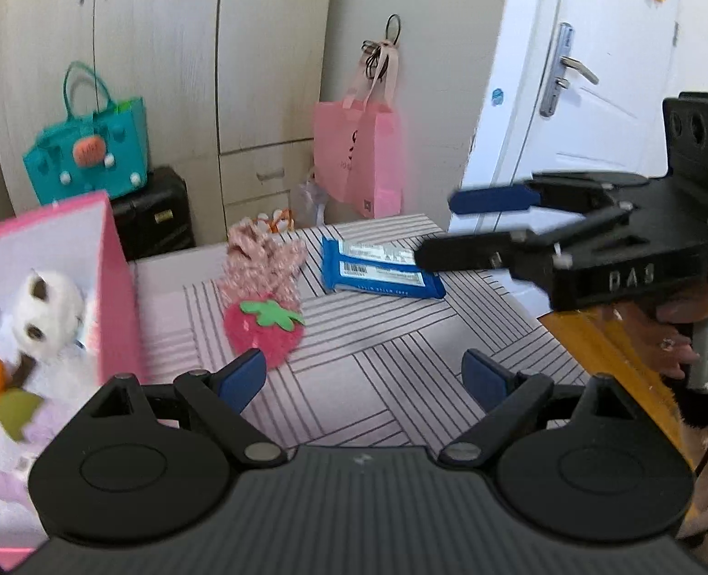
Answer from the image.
### Is distance camera to the striped table at x=402, y=357 smaller than 50 cm? Return a boolean.
True

### Which is farther away in this picture, the spot at x=455, y=221 or the spot at x=291, y=114?
spot at x=291, y=114

### Estimate, in the real 3D scene, the distance from the striped table at x=402, y=357 to the spot at x=206, y=307. (in centimeters)
19.0

### Is the spot at x=206, y=307 or is the spot at x=103, y=160 the farther one from the camera?
spot at x=103, y=160

### How far away from the viewer does the spot at x=415, y=139 sit? (in centimeters)
70.0

